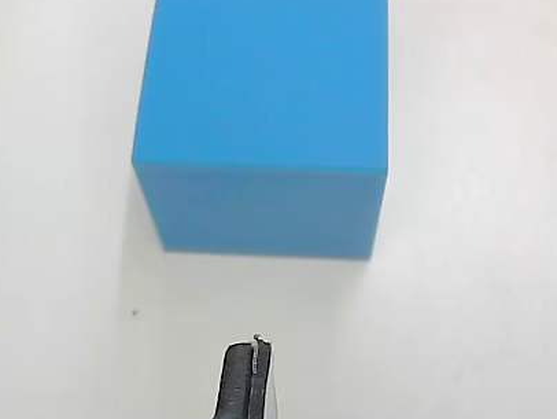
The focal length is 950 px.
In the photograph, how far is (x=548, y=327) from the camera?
226 mm

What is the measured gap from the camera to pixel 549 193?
24.0 centimetres

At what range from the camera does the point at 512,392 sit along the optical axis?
0.220 m

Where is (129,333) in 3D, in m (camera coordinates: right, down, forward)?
(-0.036, 0.030, 0.225)

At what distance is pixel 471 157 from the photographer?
24.4 centimetres

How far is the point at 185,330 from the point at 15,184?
0.200 feet

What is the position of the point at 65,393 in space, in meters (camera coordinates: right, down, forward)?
(-0.052, 0.044, 0.219)

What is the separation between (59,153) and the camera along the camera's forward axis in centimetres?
24.3

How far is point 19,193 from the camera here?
239 mm

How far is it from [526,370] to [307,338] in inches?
2.11

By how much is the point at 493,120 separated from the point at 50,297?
0.125 meters

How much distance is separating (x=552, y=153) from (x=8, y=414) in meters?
0.156

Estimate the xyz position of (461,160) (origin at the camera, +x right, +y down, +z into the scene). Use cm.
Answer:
(4.7, -1.3, 24.3)

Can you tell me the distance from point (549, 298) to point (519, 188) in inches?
1.20

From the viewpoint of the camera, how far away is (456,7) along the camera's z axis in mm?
262

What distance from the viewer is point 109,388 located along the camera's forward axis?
0.220m

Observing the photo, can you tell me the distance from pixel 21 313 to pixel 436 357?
0.338 feet

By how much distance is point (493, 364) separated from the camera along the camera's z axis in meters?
0.222
